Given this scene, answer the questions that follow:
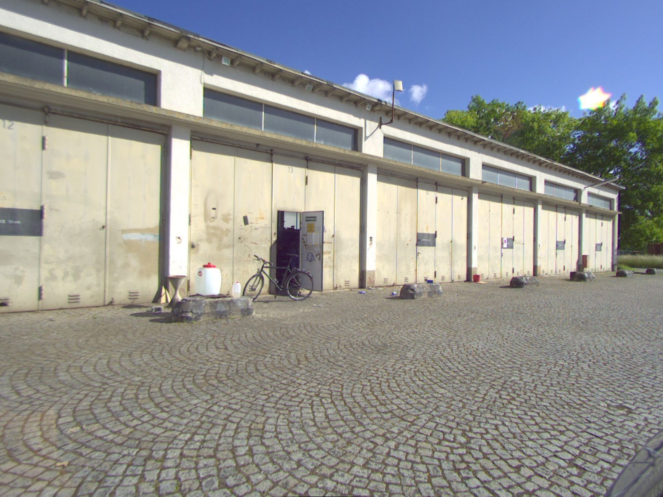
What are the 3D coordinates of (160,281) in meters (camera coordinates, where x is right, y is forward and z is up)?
(-3.67, 8.80, -0.69)

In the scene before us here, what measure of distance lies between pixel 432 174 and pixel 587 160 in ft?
72.2

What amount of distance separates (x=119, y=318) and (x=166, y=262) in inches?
82.3

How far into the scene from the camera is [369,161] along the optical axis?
12664 mm

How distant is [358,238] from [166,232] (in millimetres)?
5789

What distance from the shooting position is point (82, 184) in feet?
25.6

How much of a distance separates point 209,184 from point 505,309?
7.27m

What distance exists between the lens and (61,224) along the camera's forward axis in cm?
761

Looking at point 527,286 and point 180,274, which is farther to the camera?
point 527,286

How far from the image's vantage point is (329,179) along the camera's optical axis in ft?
38.8

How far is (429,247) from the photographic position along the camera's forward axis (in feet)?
48.9

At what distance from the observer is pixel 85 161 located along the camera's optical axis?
7859mm

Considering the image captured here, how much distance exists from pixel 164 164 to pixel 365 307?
5.30 metres

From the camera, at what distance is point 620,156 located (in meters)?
29.4

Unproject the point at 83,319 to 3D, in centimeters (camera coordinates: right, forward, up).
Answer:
(-413, 679, -115)

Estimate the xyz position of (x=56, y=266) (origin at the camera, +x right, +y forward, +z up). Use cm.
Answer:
(-512, 758, -32)

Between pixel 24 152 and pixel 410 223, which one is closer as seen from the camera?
pixel 24 152

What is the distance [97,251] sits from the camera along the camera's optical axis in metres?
8.03

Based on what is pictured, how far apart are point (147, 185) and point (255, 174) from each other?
2.61m

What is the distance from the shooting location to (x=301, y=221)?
11.2 m

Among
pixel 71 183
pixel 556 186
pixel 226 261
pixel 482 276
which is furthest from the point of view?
pixel 556 186

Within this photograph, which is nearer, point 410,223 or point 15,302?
point 15,302

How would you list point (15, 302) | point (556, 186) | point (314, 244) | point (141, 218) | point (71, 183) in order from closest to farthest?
point (15, 302) < point (71, 183) < point (141, 218) < point (314, 244) < point (556, 186)
